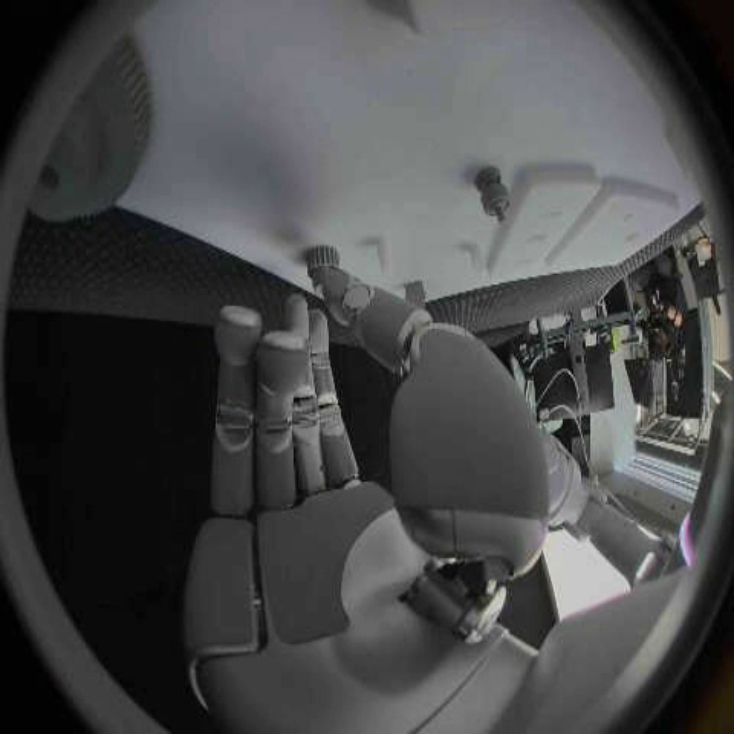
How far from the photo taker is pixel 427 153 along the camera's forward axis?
2.52 inches

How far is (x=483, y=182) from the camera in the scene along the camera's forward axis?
2.78 inches

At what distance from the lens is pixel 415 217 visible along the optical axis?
0.103 meters

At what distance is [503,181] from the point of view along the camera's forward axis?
7.2 cm

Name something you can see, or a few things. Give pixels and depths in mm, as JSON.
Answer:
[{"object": "small knurled peg", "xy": [323, 257], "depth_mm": 117}]

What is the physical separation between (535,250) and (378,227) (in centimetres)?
13.6

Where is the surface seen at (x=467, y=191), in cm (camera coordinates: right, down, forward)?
(5.4, -7.1, 8.3)

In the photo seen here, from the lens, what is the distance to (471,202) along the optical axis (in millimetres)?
89

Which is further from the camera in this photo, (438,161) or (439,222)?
(439,222)

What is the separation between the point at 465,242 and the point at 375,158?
0.303 ft

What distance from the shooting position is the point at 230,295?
0.156 metres

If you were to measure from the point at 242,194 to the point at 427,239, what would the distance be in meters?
0.110

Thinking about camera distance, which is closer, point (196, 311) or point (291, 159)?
point (291, 159)

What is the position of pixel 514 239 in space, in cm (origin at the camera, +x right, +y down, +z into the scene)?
(10.8, -7.2, 11.1)

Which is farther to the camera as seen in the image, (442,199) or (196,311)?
(196,311)

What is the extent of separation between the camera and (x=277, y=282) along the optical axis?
15.6 cm

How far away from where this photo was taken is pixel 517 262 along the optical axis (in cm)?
14.8

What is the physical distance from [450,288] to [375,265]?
0.109 metres
